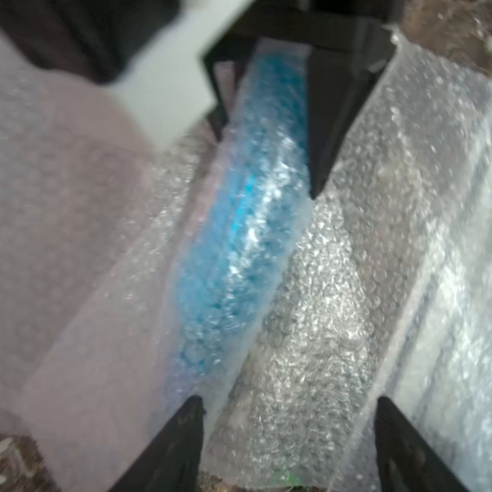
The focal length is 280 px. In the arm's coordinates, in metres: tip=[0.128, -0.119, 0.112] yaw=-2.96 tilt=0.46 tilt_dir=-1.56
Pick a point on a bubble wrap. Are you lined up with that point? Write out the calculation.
Bubble wrap: at (391, 317)
Going straight down, the gripper lands at: (275, 326)
Gap right in the picture ≈ 0.084 m
Gap up in the picture ≈ 0.005 m
Picture right, in the arm's axes = (cos(yaw), sin(yaw)) = (cos(-2.96), sin(-2.96)) = (-0.984, -0.181)
Picture up, in the arm's axes = (-sin(yaw), cos(yaw)) = (0.181, -0.984)
Move = gap right * picture right + gap up * picture up = 0.084 * (-0.984, -0.181) + 0.005 * (0.181, -0.984) = (-0.082, -0.020) m
Goal = tip + move = (0.128, -0.119) + (-0.082, -0.020) = (0.046, -0.139) m
Length of the move = sqrt((-0.082)^2 + (-0.020)^2) = 0.084 m
Lined up (within 0.02 m)? 0.084 >= 0.02, so no
